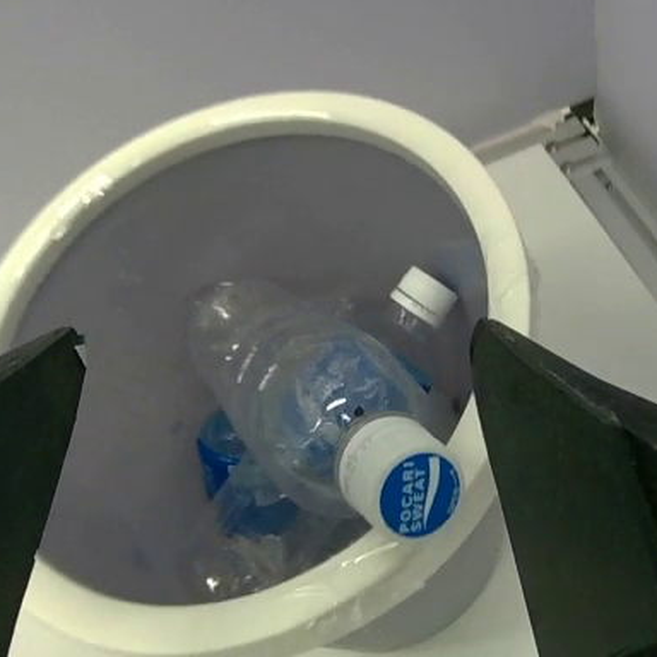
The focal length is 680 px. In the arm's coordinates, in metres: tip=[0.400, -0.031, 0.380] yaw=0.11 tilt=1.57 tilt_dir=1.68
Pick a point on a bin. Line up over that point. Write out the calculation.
Bin: at (320, 194)
Where the gripper would land: (351, 448)
Offset right in the picture ~ -0.019 m
Offset up in the picture ~ 0.146 m
Picture right, in the arm's axes = (cos(yaw), sin(yaw)) = (cos(0.11), sin(0.11)) = (0.994, 0.110)
Picture up, in the arm's axes = (-sin(yaw), cos(yaw)) = (-0.110, 0.994)
Move = offset right * picture right + offset up * picture up = -0.019 * (0.994, 0.110) + 0.146 * (-0.110, 0.994) = (-0.035, 0.143) m
Target = tip + move = (0.400, -0.031) + (-0.035, 0.143) = (0.365, 0.112) m
Length of the move = sqrt((-0.035)**2 + 0.143**2) = 0.147 m
Lined up before the move (within 0.02 m)? 0.147 >= 0.02, so no
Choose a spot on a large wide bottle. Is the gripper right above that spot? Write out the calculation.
Large wide bottle: at (324, 408)
Where the gripper would land: (351, 448)
Offset right in the picture ~ -0.037 m
Offset up in the picture ~ 0.065 m
Picture right, in the arm's axes = (cos(yaw), sin(yaw)) = (cos(0.11), sin(0.11)) = (0.994, 0.110)
Picture up, in the arm's axes = (-sin(yaw), cos(yaw)) = (-0.110, 0.994)
Move = offset right * picture right + offset up * picture up = -0.037 * (0.994, 0.110) + 0.065 * (-0.110, 0.994) = (-0.044, 0.061) m
Target = tip + move = (0.400, -0.031) + (-0.044, 0.061) = (0.356, 0.030) m
Length of the move = sqrt((-0.044)**2 + 0.061**2) = 0.075 m
Lined up (within 0.02 m)? 0.075 >= 0.02, so no
